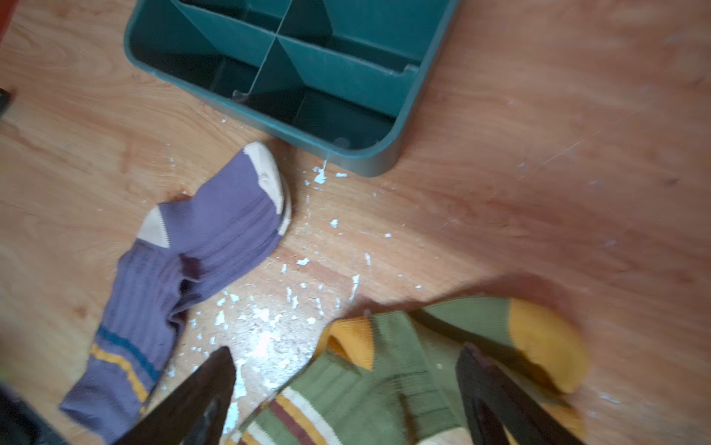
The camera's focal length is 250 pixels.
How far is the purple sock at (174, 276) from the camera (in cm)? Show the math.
True size ≈ 32.3 cm
Edge pixels: (66, 413), (271, 155)
Apparent size = √((271 − 66)² + (413 − 155)²) = 330 px
Distance from the camera = focal length × true size ÷ apparent size = 250 × 32.3 ÷ 330 = 24.5 cm
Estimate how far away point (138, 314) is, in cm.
25.5
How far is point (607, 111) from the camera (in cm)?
19.4
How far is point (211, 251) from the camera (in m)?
0.244
